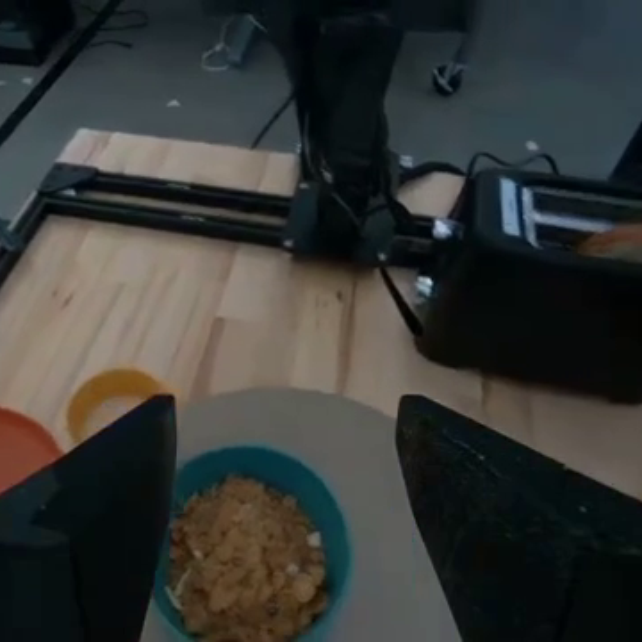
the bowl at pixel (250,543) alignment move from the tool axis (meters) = 0.007 left and 0.236 down
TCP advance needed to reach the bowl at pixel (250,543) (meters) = 0.244
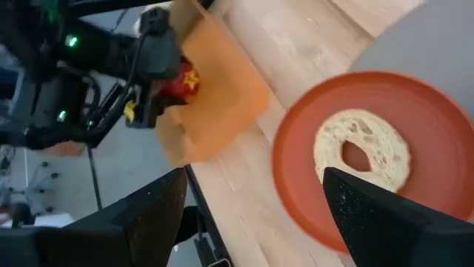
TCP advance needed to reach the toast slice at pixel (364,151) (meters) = 0.144
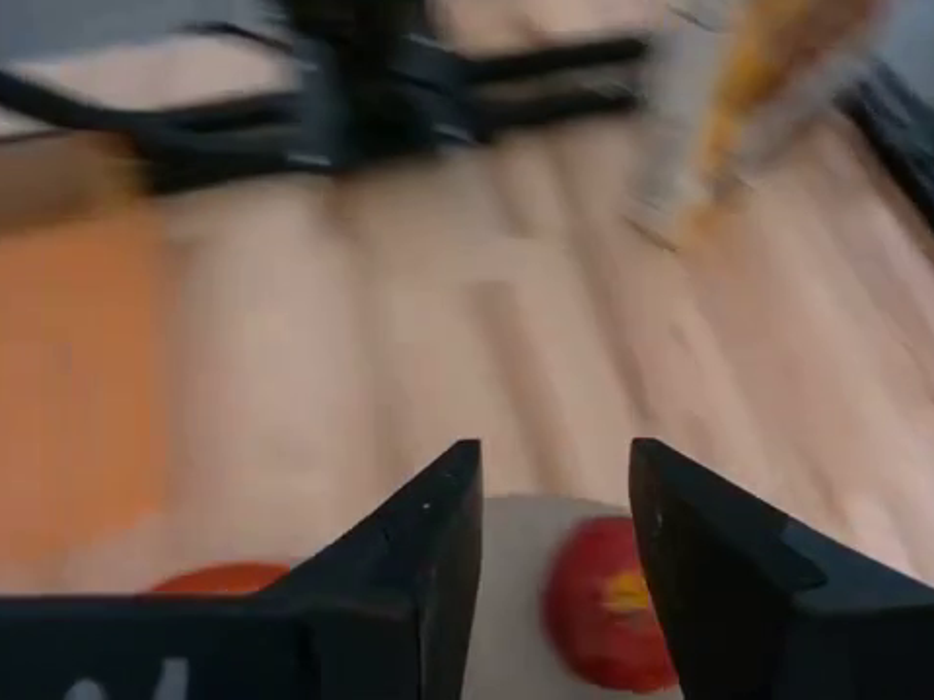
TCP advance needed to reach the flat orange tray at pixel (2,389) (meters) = 0.256
